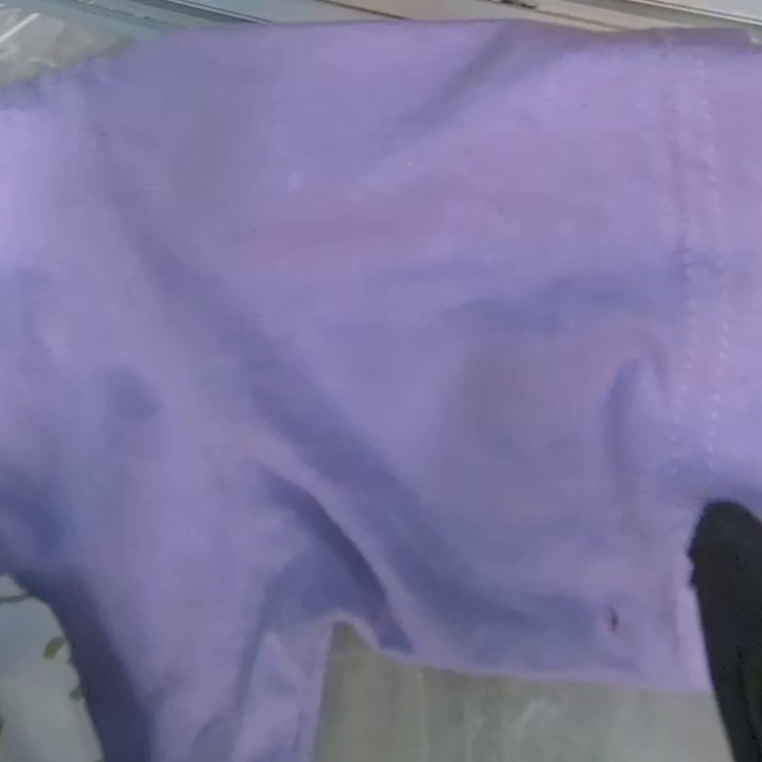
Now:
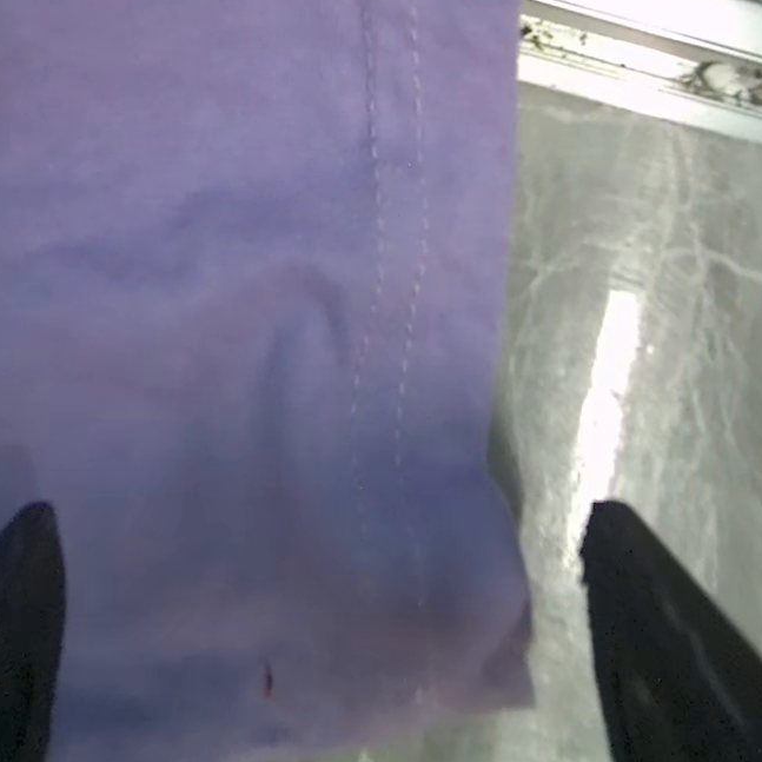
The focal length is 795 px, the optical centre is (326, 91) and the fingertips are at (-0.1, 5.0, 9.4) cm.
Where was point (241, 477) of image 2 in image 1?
[593, 471]
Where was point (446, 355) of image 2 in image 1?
[747, 408]
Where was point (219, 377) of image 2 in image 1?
[578, 399]
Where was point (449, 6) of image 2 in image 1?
[738, 159]
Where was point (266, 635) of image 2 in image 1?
[612, 587]
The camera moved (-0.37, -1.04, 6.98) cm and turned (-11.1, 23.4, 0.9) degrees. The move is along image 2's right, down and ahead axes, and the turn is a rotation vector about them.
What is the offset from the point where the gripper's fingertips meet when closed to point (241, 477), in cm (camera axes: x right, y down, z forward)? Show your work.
Same point in image 1: (593, 471)
Lens distortion: small
Corrected for the turn = (593, 471) rotated by (11.1, -23.4, -0.9) degrees = (256, 280)
Parallax in y = 280 − 477 = -197 px
Pixels from centre = 280 − 91 = 189 px
Depth = (focal length × move down − pixels from centre × move ahead) / parallax = (795 × (-1.04) − 189 × 6.98) / (-197) = (-826.8 − 1319.22) / (-197) = -2146.02 / (-197) = 10.9 cm
Right of the camera ≈ -1.2 cm
Down from the camera ≈ 5.0 cm
From the fingertips = (right, down, depth) − fingertips = (-1.2, 5.0, 10.9) − (-0.1, 5.0, 9.4) = (-1.1, 0.0, 1.5) cm
Between the fingers? maybe
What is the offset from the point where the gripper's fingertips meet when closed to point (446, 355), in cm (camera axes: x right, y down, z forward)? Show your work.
Same point in image 1: (747, 408)
Lens distortion: small
Corrected for the turn = (747, 408) rotated by (11.1, -23.4, -0.9) degrees = (380, 211)
Parallax in y = 211 − 355 = -144 px
Pixels from centre = 211 − 91 = 120 px
Depth = (focal length × move down − pixels from centre × move ahead) / parallax = (795 × (-1.04) − 120 × 6.98) / (-144) = (-826.8 − 837.6) / (-144) = -1664.4 / (-144) = 11.6 cm
Right of the camera ≈ 1.8 cm
Down from the camera ≈ 3.6 cm
From the fingertips = (right, down, depth) − fingertips = (1.8, 3.6, 11.6) − (-0.1, 5.0, 9.4) = (1.9, -1.4, 2.2) cm
Between the fingers? no
